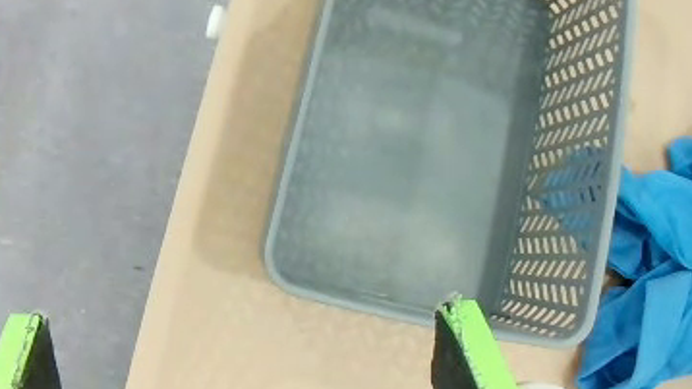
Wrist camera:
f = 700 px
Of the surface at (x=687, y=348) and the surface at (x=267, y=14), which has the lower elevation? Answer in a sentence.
The one that's lower is the surface at (x=267, y=14).
